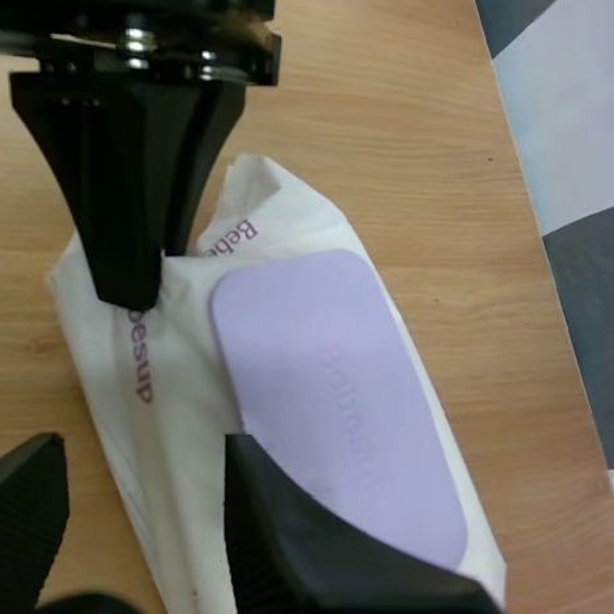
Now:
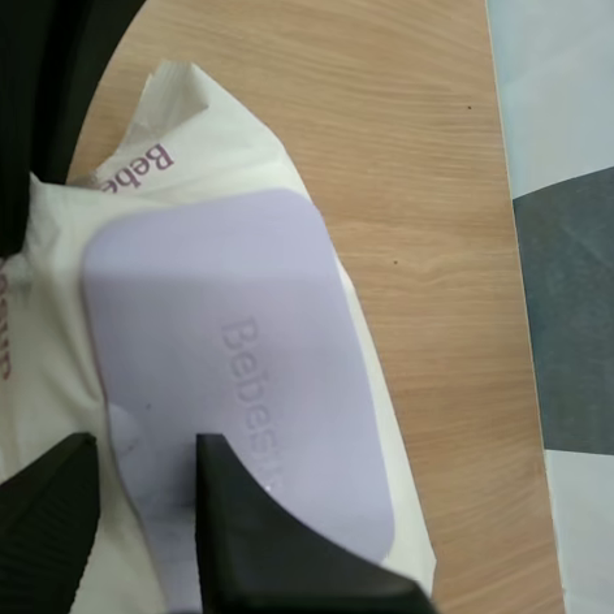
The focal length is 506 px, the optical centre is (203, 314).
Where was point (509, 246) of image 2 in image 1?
[544, 279]
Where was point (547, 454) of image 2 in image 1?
[611, 474]
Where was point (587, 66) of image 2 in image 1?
[592, 117]
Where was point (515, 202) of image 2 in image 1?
[545, 238]
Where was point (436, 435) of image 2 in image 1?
[493, 455]
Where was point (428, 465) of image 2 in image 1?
[489, 484]
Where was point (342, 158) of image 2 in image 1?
[379, 214]
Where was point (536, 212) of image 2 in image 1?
[566, 246]
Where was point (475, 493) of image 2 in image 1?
[540, 512]
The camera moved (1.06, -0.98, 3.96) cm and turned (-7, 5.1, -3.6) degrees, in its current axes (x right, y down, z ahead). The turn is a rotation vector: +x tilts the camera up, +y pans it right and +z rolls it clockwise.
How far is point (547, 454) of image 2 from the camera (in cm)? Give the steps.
Match in image 1: (611, 474)
Lens distortion: small
Corrected for the turn = (611, 474) rotated by (7, -5.1, 3.6) degrees = (523, 422)
Shift in y = 422 - 454 = -32 px
Pixels from centre = 422 - 314 = 108 px
Depth = (focal length × move down - pixels from centre × move ahead) / shift = (506 × (-0.98) - 108 × 3.96) / (-32) = (-495.88 - 427.68) / (-32) = -923.56 / (-32) = 28.9 cm
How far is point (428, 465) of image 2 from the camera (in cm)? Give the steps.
Match in image 1: (489, 484)
Lens distortion: small
Corrected for the turn = (489, 484) rotated by (7, -5.1, 3.6) degrees = (416, 427)
Shift in y = 427 - 465 = -38 px
Pixels from centre = 427 - 314 = 113 px
Depth = (focal length × move down - pixels from centre × move ahead) / shift = (506 × (-0.98) - 113 × 3.96) / (-38) = (-495.88 - 447.48) / (-38) = -943.36 / (-38) = 24.8 cm
